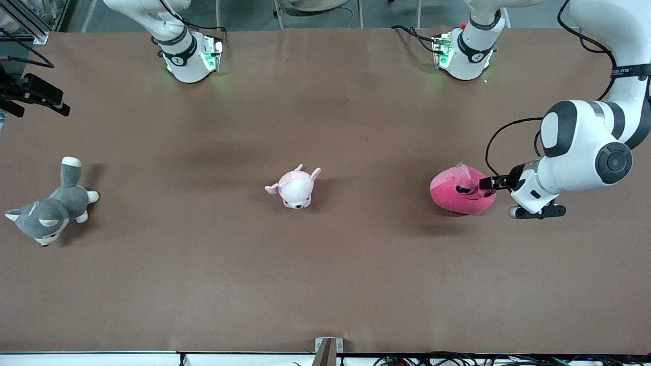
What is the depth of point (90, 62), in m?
1.340
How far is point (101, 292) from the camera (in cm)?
102.5
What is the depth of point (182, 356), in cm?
96.5
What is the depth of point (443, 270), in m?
1.029
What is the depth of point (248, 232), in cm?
108.6
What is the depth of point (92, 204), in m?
1.120
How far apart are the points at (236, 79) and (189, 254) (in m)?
0.677
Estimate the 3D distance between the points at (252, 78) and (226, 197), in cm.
49.0
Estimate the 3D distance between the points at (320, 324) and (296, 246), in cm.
23.9
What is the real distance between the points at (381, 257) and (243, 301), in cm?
44.3
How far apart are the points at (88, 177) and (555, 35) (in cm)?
185.5
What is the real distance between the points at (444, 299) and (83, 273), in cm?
111.2
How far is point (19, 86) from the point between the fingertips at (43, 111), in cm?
10.1
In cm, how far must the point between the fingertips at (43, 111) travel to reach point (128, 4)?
48.5
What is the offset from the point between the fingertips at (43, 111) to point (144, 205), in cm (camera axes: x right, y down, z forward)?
-6.0, 21.5, 47.2
